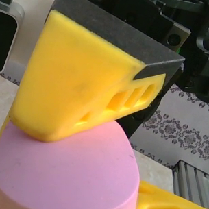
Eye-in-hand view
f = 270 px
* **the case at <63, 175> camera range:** 65 millimetres
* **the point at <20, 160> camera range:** 66 millimetres
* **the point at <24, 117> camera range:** 76 millimetres
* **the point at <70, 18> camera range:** 80 millimetres
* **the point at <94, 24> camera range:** 86 millimetres
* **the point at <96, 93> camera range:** 78 millimetres
